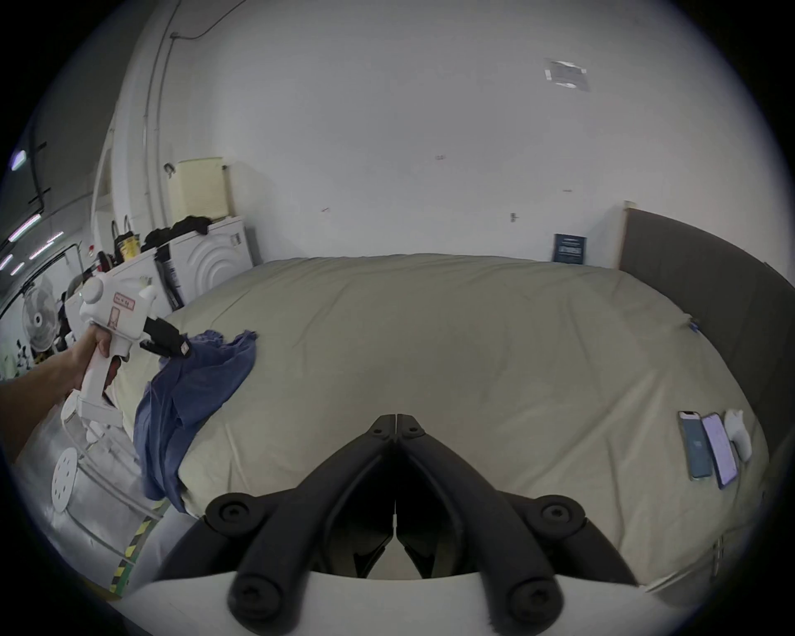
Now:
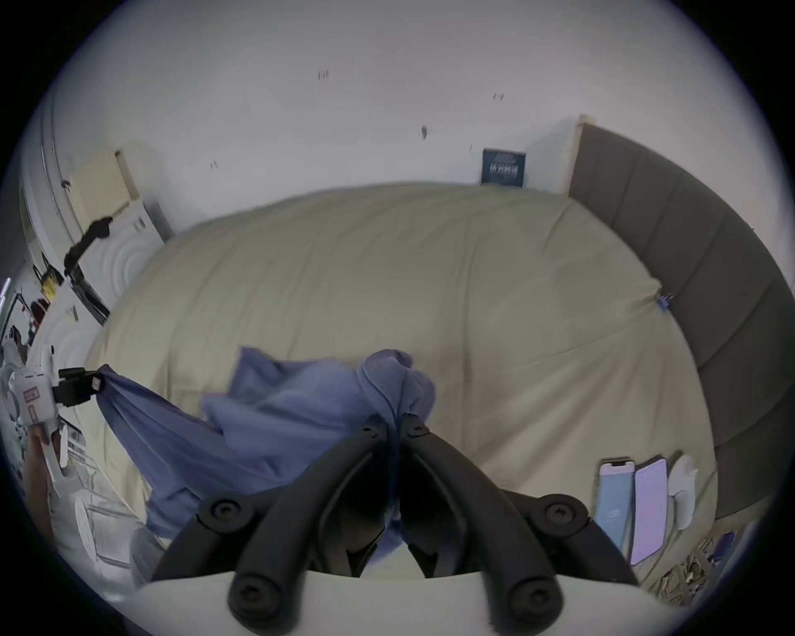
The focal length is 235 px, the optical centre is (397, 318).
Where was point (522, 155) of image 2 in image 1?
[583, 239]
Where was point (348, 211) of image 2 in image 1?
[463, 270]
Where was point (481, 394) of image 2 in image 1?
[601, 374]
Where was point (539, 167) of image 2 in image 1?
[596, 248]
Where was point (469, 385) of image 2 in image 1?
[593, 370]
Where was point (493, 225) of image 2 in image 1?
[575, 287]
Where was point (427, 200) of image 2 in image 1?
[522, 269]
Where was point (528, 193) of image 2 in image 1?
[590, 268]
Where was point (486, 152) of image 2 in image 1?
[557, 236]
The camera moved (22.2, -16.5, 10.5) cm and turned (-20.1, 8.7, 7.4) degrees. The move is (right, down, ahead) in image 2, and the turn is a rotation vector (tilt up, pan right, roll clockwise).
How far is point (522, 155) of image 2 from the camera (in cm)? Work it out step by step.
In image 1: (583, 239)
Lens distortion: too large to triangulate
Depth ≈ 69.5 cm
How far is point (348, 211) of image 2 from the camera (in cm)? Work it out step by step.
In image 1: (463, 270)
Lens distortion: too large to triangulate
Depth ≈ 64.1 cm
